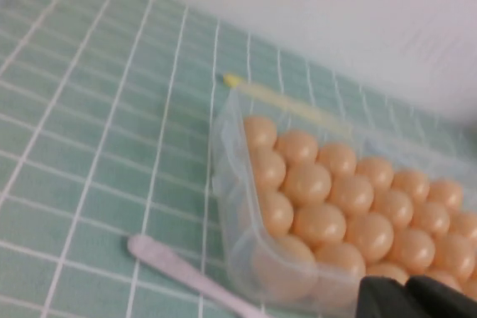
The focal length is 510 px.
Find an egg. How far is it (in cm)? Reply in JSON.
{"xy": [307, 185], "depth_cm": 42.9}
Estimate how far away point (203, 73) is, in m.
0.602
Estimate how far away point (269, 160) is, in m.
0.433
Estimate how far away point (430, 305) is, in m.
0.098
